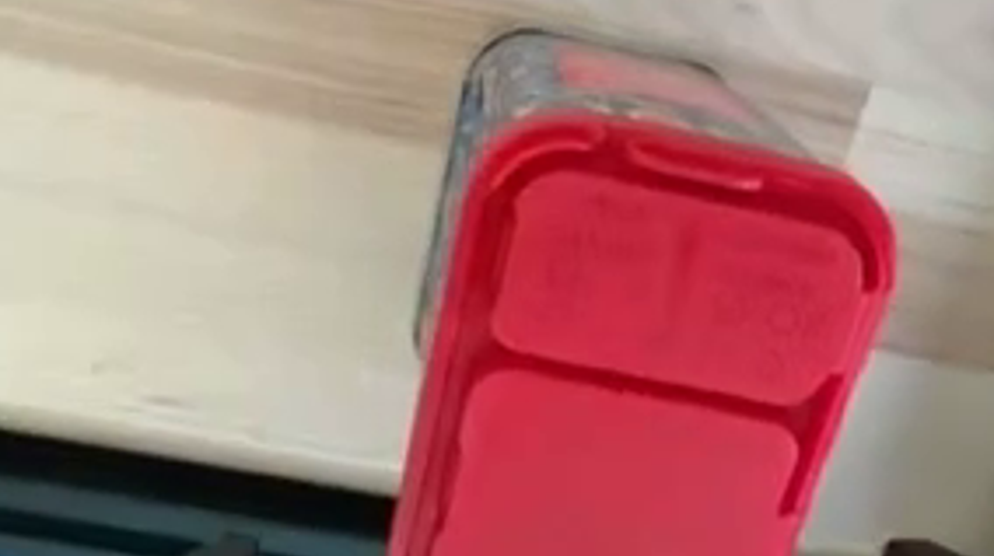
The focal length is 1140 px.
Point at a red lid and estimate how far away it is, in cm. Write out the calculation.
Pixel: (673, 260)
Edges: (432, 354), (829, 439)
Apparent size = √((829 − 432)² + (439 − 354)²) = 406 px
Actual size ≈ 4.6 cm
Depth = focal length × actual size / apparent size = 1140 × 4.6 / 406 = 12.9 cm
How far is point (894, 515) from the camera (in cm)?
23.1
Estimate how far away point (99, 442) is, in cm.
22.4
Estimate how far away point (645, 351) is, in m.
0.125
